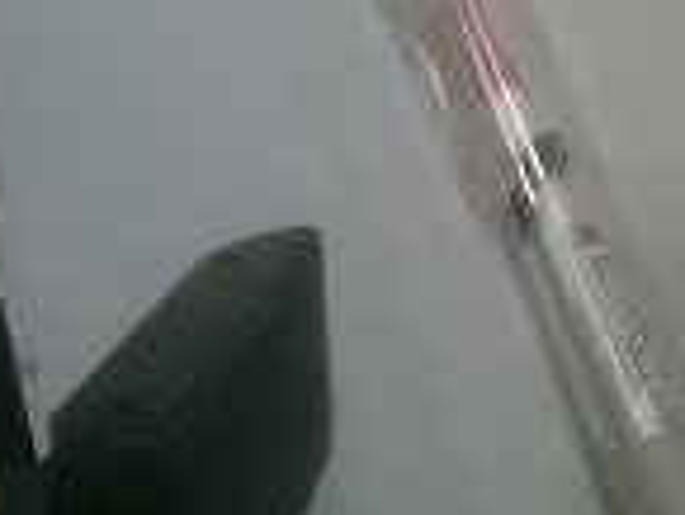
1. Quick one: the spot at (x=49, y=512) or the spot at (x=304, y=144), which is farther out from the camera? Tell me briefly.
Looks like the spot at (x=304, y=144).
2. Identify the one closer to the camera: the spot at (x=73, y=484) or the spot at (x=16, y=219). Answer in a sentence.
The spot at (x=73, y=484) is closest.
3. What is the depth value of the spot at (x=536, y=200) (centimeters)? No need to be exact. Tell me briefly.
Maybe 15 centimeters.
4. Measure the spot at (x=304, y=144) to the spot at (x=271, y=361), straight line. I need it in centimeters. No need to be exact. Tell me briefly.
Best guess: 8 centimeters.
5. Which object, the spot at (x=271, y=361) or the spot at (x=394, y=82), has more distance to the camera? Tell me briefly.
Farther: the spot at (x=394, y=82)
